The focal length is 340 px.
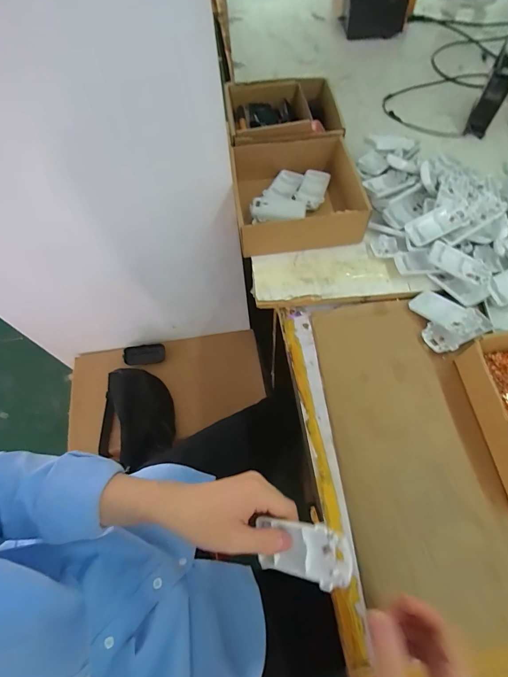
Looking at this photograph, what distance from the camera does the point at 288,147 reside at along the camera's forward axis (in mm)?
615

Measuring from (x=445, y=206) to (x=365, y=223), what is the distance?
12.0cm

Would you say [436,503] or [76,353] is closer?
[436,503]

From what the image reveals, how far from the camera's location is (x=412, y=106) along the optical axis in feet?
2.483

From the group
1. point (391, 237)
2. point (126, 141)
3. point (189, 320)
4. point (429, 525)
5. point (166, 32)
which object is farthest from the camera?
point (189, 320)

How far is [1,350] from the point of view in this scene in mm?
1297

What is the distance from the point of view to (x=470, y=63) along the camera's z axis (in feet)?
2.681

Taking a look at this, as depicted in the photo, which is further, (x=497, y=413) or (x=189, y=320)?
(x=189, y=320)

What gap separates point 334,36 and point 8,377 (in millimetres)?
1501

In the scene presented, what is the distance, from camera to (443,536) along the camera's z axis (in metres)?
0.380

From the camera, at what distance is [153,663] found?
35.8 centimetres

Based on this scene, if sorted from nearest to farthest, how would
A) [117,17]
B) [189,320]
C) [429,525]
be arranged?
[117,17] → [429,525] → [189,320]

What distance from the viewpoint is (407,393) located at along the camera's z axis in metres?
0.464

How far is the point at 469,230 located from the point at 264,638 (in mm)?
663

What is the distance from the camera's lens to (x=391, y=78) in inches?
32.34

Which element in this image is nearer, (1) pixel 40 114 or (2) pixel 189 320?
(1) pixel 40 114

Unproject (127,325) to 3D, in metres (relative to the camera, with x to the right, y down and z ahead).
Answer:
(-0.326, -0.031, 0.887)

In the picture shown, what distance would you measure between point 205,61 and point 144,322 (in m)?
0.599

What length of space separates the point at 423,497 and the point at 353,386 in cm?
16.4

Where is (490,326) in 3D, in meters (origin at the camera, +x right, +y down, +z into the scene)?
(0.332, -0.016, 0.467)

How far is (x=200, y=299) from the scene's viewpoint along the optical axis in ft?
2.690

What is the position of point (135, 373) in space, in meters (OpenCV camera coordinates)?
(-0.307, 0.092, 0.892)

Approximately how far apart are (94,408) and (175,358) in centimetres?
25.7
